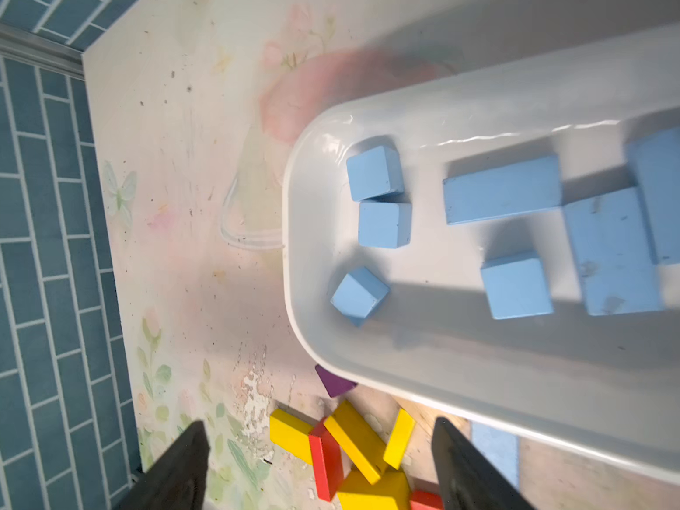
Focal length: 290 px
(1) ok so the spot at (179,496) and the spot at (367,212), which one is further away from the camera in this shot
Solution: It's the spot at (367,212).
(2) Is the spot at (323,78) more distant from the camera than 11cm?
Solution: Yes.
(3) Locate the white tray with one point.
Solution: (291,262)
